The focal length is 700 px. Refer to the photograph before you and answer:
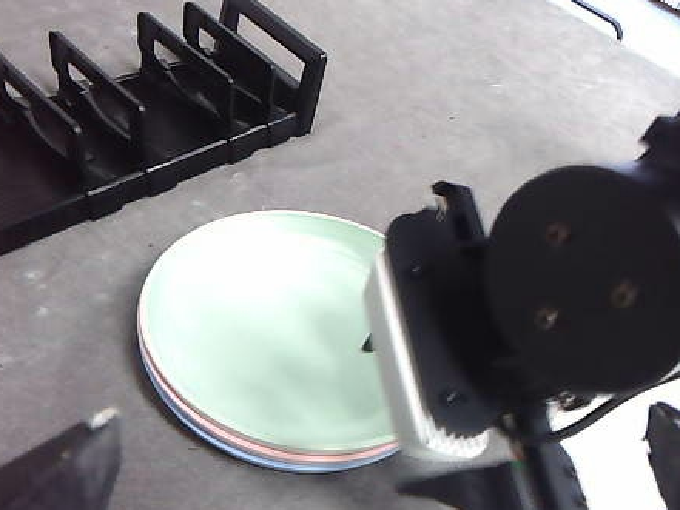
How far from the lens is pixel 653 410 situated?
118 mm

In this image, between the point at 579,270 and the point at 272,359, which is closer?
the point at 579,270

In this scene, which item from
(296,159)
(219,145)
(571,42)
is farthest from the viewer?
(571,42)

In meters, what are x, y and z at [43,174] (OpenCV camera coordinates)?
(-0.212, -0.058, 0.521)

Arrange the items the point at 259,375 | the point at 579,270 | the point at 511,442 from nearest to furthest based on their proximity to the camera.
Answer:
the point at 579,270 → the point at 511,442 → the point at 259,375

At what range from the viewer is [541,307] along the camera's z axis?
199mm

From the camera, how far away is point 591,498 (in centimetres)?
44.1

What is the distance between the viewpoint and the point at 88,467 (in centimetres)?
11.3

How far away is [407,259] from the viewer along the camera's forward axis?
0.239m

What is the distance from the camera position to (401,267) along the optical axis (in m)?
0.238

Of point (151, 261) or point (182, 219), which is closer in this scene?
point (151, 261)

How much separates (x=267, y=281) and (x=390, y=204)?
0.155 meters

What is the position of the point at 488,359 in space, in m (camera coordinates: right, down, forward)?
(0.049, 0.035, 0.231)

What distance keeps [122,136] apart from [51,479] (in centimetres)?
46.9

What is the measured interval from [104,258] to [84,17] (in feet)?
1.021

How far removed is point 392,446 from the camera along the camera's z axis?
15.88 inches

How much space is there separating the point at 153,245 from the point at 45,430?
15.3 cm

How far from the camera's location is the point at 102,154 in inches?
21.27

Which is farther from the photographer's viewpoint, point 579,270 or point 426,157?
point 426,157

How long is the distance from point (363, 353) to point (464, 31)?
0.534 metres

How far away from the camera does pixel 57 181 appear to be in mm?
519

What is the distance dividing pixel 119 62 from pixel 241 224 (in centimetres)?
25.1

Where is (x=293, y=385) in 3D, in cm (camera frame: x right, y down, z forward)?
(-2.9, 8.2, 43.8)
